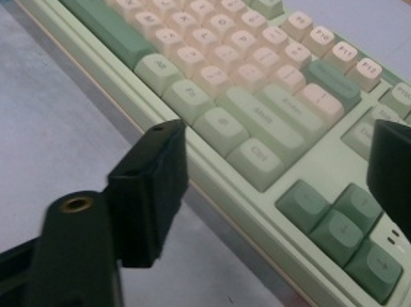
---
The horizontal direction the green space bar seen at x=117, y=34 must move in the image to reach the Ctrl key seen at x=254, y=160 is right.
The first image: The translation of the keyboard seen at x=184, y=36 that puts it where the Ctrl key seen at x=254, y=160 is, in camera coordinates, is 42 mm right, 71 mm down and 47 mm back.
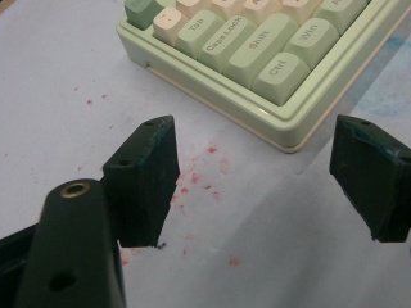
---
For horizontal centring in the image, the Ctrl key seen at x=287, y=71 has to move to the left.
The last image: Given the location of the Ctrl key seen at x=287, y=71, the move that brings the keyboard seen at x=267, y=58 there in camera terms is 8 mm right, 9 mm down and 9 mm back.
